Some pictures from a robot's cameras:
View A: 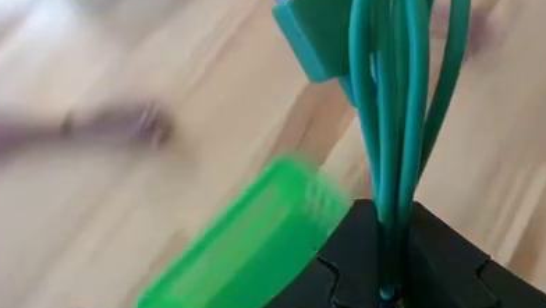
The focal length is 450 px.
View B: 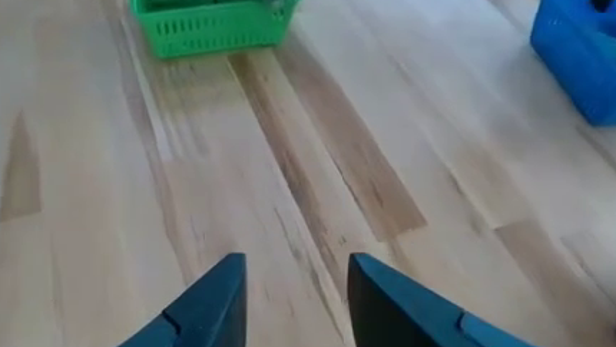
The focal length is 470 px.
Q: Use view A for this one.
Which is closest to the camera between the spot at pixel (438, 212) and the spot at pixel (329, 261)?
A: The spot at pixel (329, 261), I think.
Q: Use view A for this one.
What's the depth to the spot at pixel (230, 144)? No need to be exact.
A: Approximately 309 millimetres.
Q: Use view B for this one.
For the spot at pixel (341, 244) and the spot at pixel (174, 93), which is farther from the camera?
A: The spot at pixel (174, 93) is deeper.
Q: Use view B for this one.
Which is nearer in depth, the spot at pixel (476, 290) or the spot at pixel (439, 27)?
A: The spot at pixel (476, 290), by the look of it.
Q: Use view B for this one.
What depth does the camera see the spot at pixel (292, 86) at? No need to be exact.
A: Its depth is about 435 millimetres.
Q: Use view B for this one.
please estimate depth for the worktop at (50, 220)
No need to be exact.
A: Around 320 millimetres.
